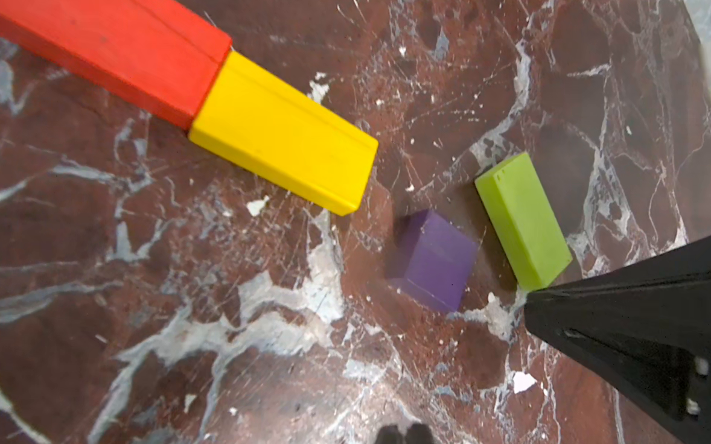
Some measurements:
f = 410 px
- In three-dimensional space, how far apart are point [285, 233] and point [193, 369]? Report lengths in centimeters.
- Around 5.0 cm.
- Camera distance of point [193, 369]? Report lengths in centimeters.
- That's 13.4 cm.
- Please report how much more distance separates the camera from point [308, 44] than from point [248, 309]. Report lengths in centimeters.
- 2.4 cm behind.
- From the camera, how far is point [279, 18]? Report lengths in centimeters.
- I'd say 16.3 cm.
